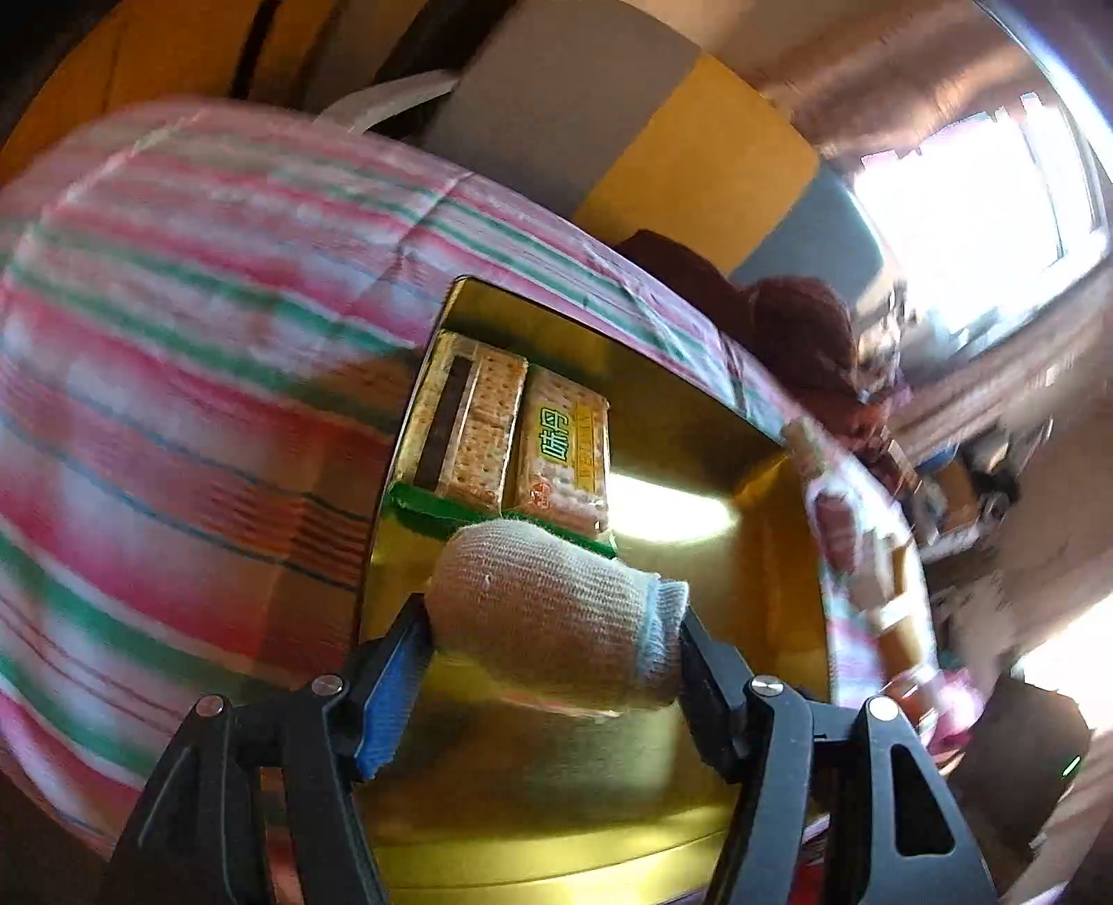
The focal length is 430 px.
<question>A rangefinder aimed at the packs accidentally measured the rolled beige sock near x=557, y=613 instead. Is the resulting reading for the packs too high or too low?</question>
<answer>too low</answer>
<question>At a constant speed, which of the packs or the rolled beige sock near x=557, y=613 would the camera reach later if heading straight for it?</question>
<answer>the packs</answer>
